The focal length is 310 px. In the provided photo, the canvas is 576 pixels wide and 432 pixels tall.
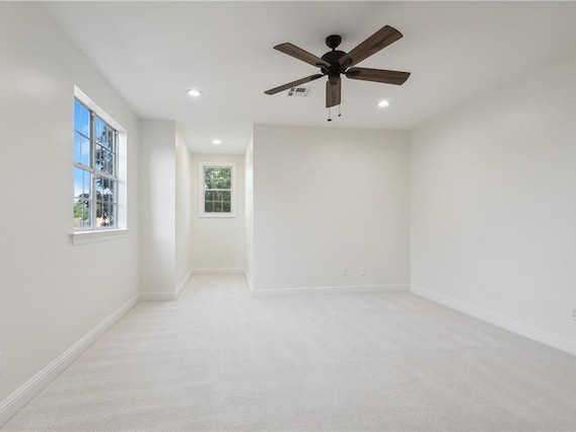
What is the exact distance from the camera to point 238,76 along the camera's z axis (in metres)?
3.04

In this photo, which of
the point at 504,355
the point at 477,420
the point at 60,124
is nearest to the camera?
the point at 477,420

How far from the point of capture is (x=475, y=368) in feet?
7.88

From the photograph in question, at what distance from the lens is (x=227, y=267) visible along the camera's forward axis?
6.78 m

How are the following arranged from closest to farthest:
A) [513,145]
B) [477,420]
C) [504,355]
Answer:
1. [477,420]
2. [504,355]
3. [513,145]

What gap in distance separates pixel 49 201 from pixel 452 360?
10.5ft

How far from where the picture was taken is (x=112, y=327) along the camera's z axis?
3181 millimetres

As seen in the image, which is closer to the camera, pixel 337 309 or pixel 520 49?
pixel 520 49

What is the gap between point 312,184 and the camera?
4.81m

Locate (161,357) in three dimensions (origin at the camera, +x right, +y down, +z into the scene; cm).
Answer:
(-103, 115, 250)

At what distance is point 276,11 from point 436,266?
380cm

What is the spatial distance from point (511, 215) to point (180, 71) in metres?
3.58

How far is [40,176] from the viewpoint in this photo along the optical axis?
76.8 inches

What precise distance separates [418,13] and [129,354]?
11.1 ft

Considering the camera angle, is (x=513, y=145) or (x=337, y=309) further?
(x=337, y=309)

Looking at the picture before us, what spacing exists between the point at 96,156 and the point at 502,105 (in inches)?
167

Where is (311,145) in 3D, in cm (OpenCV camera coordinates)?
(36, -108, 482)

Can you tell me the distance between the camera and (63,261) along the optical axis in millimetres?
2224

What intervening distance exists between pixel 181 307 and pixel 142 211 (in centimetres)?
142

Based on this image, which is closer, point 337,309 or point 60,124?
point 60,124

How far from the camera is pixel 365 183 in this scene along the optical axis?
4987mm

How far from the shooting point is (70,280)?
2328 mm

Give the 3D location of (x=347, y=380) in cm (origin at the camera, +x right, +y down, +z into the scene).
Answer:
(40, 113, 217)
